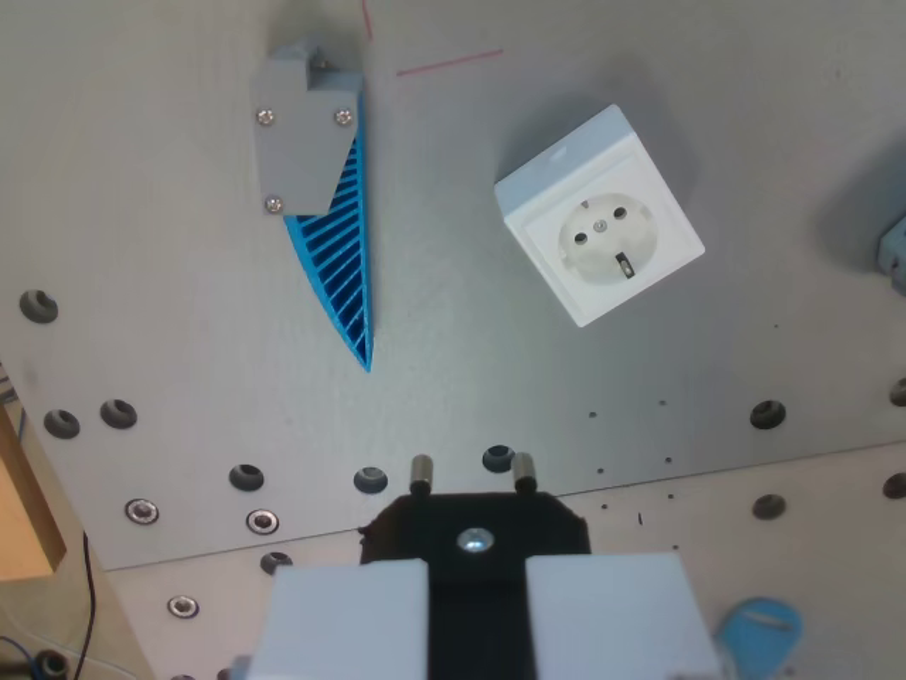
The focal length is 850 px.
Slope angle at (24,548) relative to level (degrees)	1
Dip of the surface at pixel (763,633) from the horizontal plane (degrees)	2
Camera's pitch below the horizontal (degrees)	62
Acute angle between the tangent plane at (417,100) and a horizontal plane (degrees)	0
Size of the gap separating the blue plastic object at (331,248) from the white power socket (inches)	2
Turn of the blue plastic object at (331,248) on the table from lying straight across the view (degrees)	90
